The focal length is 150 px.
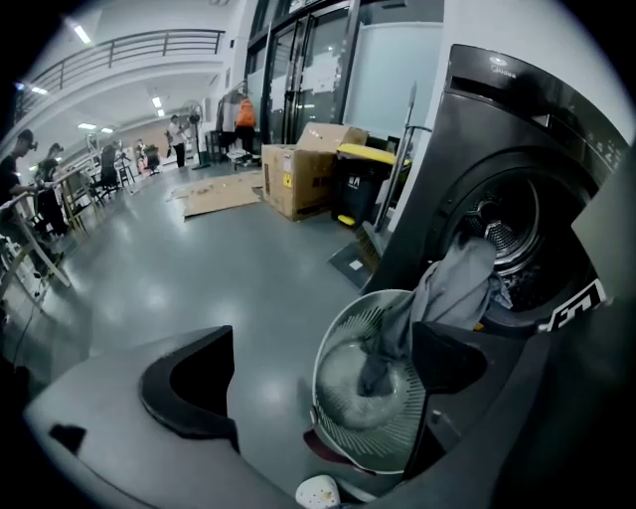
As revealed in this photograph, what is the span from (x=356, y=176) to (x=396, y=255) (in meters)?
0.667

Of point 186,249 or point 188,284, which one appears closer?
point 188,284

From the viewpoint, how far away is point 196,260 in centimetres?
65.2

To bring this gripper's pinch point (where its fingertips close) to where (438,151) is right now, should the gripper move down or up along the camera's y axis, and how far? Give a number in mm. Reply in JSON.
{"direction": "up", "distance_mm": 247}

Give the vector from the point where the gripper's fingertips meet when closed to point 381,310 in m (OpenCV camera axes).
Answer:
(0.148, 0.098, 0.254)

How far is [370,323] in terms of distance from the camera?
1.319ft

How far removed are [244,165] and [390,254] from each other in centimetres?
281.0

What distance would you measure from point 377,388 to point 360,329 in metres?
0.209

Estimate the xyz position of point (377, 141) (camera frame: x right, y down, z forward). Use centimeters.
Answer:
(54.8, -109.0, 122.8)

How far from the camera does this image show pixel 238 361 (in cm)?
38.3

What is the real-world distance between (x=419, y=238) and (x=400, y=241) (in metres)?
0.048

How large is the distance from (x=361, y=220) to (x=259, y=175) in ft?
5.327

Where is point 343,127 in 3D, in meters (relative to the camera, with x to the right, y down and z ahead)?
(0.162, -0.912, 0.905)

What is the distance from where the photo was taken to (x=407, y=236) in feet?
1.083

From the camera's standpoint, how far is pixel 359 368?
0.416 meters

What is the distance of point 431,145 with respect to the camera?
0.214 metres

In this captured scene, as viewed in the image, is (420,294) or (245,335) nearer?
(420,294)

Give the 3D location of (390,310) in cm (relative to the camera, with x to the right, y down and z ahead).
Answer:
(17.9, 15.0, 35.7)

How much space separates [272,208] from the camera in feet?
3.829

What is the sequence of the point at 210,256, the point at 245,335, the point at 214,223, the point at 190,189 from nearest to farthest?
the point at 245,335 → the point at 210,256 → the point at 214,223 → the point at 190,189

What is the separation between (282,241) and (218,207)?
74.6 cm

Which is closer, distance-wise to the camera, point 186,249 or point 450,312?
point 450,312

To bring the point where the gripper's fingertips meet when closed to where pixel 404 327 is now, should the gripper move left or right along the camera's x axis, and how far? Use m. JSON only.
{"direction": "right", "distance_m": 0.191}

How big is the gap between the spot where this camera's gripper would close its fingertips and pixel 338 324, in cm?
19.6

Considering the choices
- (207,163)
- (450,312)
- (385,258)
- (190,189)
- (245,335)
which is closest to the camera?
(450,312)

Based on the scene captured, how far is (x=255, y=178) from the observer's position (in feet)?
5.659

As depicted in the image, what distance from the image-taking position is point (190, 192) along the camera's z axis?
1305 millimetres
